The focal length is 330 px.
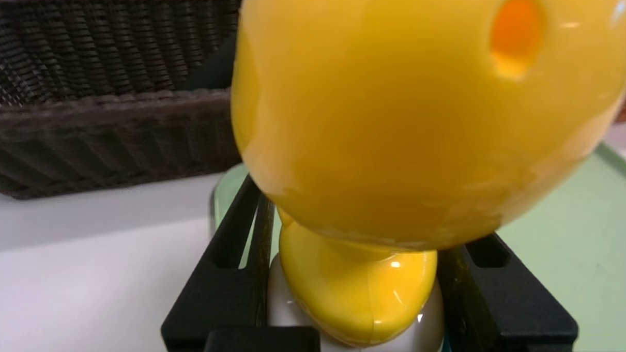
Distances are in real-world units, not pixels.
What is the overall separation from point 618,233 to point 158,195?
38.4 centimetres

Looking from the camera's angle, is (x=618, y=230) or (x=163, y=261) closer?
(x=163, y=261)

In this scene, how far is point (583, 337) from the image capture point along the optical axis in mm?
207

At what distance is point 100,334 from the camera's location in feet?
0.674

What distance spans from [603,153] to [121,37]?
499 millimetres

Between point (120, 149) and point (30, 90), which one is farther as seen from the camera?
point (30, 90)

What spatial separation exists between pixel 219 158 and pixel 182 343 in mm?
220

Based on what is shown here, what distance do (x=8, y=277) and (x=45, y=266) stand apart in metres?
0.022

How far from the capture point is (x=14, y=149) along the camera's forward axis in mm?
212

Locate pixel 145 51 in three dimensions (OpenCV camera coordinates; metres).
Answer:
(-0.174, -0.129, 0.346)

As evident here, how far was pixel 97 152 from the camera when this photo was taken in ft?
0.775

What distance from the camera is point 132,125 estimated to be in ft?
0.695

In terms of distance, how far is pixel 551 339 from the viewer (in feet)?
0.234

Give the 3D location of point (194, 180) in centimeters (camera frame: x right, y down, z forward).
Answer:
(-10.7, 0.4, 30.2)

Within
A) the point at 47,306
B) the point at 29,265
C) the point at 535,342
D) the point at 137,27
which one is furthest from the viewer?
the point at 137,27

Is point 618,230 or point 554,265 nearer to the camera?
point 554,265

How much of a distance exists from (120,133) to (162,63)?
0.168 meters

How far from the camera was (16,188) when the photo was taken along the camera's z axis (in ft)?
0.832

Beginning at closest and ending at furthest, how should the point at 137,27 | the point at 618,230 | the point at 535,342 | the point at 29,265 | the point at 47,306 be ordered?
1. the point at 535,342
2. the point at 47,306
3. the point at 29,265
4. the point at 618,230
5. the point at 137,27

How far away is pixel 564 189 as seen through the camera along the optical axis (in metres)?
0.300

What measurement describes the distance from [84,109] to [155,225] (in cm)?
10.3

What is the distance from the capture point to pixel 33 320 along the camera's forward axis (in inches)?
8.30

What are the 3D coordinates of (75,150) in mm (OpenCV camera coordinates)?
(-162, -18, 228)
